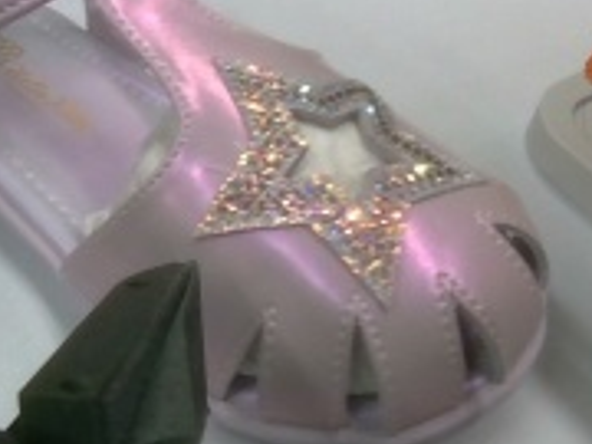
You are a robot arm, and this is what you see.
nearer item, pixel 534,162 vs pixel 231,396 = Pixel 231,396.
depth separation pixel 343,162 to pixel 527,100 = 93 mm.
pixel 518,97 camera depth = 219 mm.
measured distance pixel 527,100 to pixel 518,97 = 3 mm.
pixel 402,41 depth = 234 mm.
pixel 386,4 depth from viewpoint = 247 mm.
